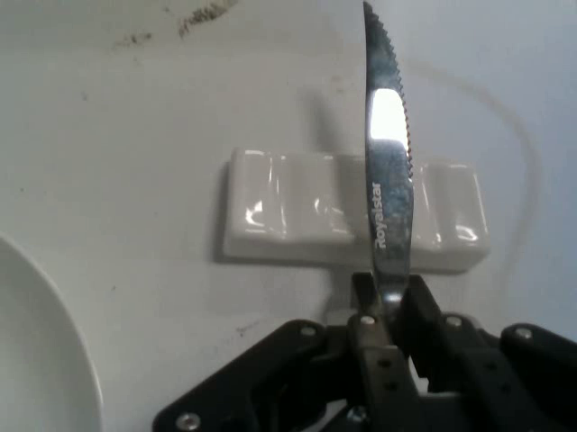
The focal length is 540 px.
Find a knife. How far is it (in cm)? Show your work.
Position in the image: (388, 150)
Edge pixels: (366, 165), (410, 163)
Span in pixels = sqrt((410 - 366)^2 + (165 - 163)^2) = 44 px
True span ≈ 1.4 cm
Depth = focal length * true span / span in pixels = 540 * 1.4 / 44 = 17.2 cm
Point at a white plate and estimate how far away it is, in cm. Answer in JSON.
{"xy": [49, 387], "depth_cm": 17.5}
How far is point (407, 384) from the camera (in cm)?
10.6
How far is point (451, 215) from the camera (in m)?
0.209
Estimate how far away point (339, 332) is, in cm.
14.4
